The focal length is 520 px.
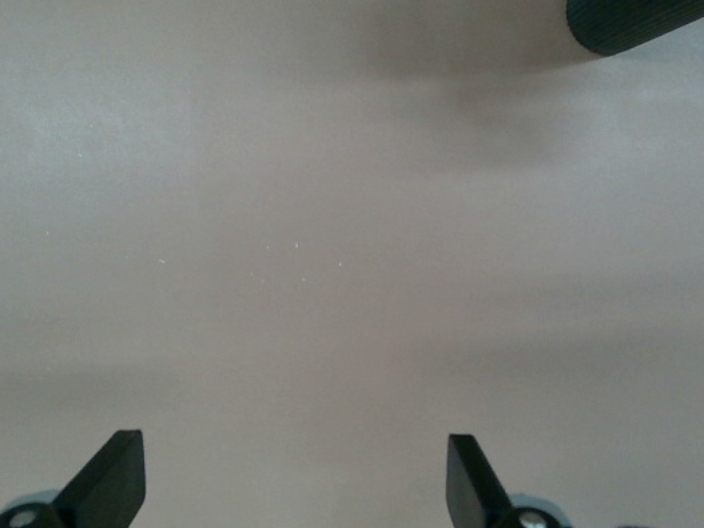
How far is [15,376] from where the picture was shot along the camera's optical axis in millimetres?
589

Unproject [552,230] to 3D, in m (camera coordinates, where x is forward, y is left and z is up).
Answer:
(0.581, -0.222, 0.037)

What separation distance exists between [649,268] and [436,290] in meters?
0.24

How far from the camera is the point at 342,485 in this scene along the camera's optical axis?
0.62m

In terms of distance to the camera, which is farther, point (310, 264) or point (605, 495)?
point (605, 495)

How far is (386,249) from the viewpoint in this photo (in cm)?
57.8

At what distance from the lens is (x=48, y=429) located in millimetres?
602

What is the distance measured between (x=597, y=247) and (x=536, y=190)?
97 mm

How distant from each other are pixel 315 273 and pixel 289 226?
0.06 m

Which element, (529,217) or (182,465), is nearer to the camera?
(529,217)

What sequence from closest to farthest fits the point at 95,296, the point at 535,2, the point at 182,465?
the point at 535,2, the point at 95,296, the point at 182,465

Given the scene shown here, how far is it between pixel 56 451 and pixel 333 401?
0.34 metres

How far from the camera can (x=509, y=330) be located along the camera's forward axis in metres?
0.60

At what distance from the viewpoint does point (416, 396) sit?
1.997 ft

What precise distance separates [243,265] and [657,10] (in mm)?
453

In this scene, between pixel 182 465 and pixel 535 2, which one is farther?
pixel 182 465

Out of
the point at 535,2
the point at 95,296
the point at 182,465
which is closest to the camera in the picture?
the point at 535,2

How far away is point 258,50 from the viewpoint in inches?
21.16

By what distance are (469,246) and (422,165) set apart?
0.343 feet

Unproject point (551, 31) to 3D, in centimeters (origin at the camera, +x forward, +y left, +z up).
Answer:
(54.4, -20.9, 24.5)

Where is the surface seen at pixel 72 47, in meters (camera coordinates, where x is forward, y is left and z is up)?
(0.530, 0.295, 0.229)

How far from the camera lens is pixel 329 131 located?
554 millimetres

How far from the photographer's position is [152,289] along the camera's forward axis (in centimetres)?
57.7
